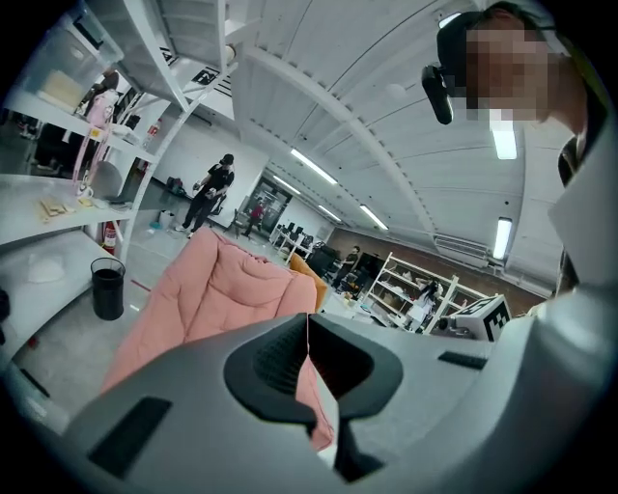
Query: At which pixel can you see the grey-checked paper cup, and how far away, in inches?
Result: I can't find the grey-checked paper cup in this picture.
Query: Let me know the depth of pixel 197,281. Tell me briefly.
Result: About 18.6 in from the camera.
Query: need distance pixel 255,236 to pixel 227,259
Tell me briefly.
Result: Around 172.6 in, point to point.
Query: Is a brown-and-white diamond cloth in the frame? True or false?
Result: false
